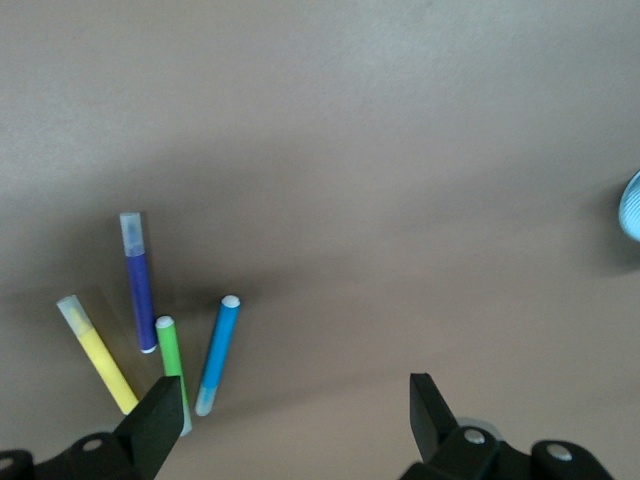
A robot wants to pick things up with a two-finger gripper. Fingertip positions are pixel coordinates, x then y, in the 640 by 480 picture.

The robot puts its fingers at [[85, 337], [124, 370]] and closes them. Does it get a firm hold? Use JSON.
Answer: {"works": false, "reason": "too_narrow"}

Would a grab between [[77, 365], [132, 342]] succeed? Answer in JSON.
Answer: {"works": true}

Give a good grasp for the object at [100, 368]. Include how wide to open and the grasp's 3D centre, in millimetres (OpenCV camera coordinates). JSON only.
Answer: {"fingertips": [[86, 356], [120, 345]], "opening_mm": 35, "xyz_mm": [-205, 102, 360]}

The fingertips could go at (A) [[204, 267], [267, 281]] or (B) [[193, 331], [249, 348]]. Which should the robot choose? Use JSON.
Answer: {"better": "B", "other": "misses"}

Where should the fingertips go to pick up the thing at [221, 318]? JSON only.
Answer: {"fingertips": [[196, 352], [236, 361]]}

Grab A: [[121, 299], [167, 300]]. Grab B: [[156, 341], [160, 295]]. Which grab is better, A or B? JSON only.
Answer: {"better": "A", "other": "finger_hits_object"}

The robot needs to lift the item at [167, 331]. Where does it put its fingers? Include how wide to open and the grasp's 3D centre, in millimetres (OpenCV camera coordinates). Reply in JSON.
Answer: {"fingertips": [[124, 296], [164, 295]], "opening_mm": 36, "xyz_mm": [-159, 48, 344]}

